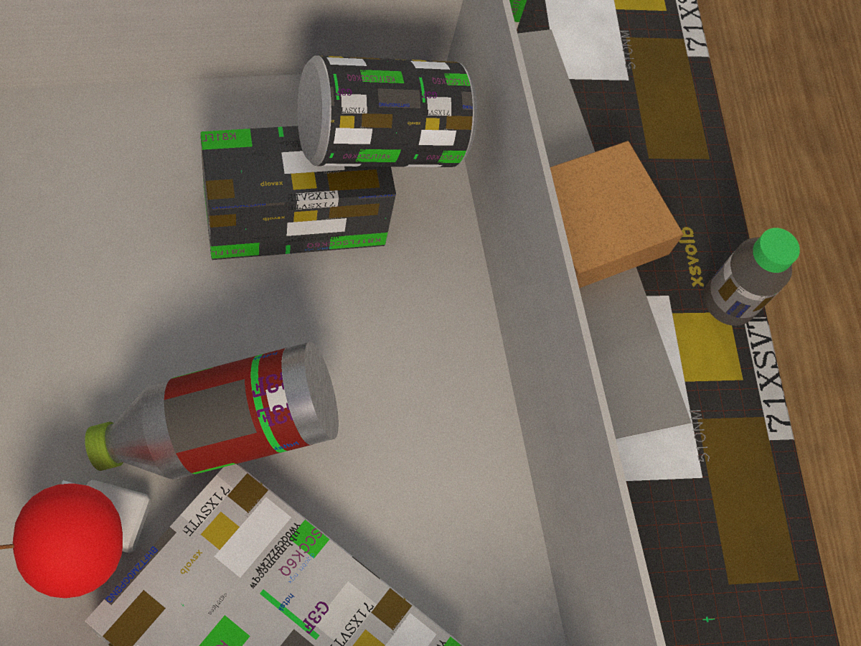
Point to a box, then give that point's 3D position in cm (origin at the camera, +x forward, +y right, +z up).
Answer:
(288,197), at (79.2, -9.9, 8.7)

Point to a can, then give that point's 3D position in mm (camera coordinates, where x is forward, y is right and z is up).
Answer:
(385, 112), at (757, -30, 140)

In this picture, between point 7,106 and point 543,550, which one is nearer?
point 543,550

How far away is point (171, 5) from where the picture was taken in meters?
0.824

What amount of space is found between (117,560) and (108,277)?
226mm

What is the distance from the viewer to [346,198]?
80.0 cm

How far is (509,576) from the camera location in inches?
30.84

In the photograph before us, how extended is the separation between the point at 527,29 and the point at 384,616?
524 mm

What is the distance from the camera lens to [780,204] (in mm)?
1862

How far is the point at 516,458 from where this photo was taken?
0.819 metres

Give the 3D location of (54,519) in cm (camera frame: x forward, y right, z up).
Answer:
(67.1, -22.1, -11.6)

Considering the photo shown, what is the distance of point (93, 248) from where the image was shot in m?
0.836

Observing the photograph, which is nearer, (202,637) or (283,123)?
(202,637)

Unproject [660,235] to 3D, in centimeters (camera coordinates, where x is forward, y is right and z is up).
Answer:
(87.7, 17.7, 6.8)

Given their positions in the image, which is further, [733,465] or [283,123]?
[283,123]

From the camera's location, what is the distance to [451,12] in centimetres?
88.6

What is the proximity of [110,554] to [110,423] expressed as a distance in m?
0.099

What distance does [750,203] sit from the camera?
185.4cm

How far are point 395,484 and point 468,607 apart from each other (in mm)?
97
